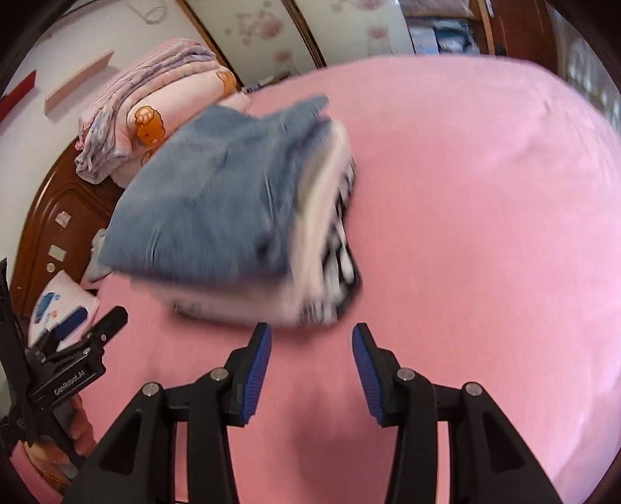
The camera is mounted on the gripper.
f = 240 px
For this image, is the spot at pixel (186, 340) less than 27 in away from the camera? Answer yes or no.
yes
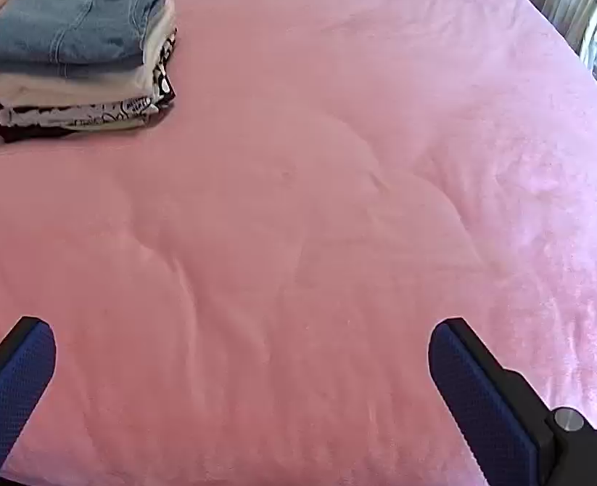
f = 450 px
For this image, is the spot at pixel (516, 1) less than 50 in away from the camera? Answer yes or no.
yes
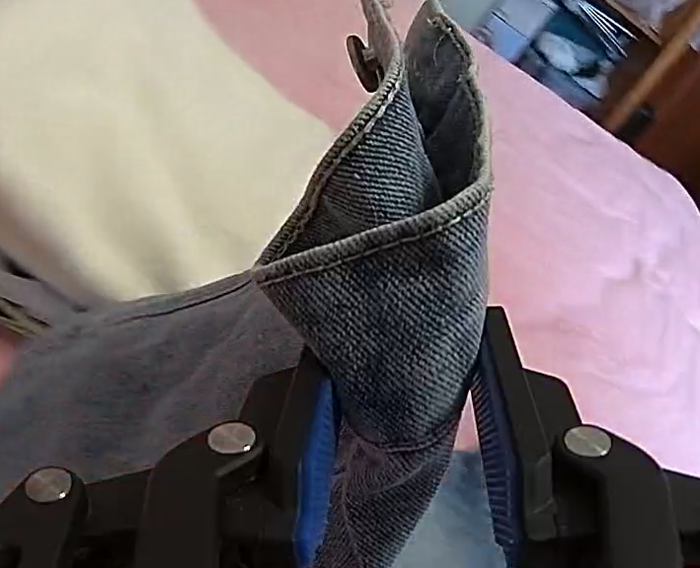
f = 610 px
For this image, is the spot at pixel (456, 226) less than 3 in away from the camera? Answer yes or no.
no
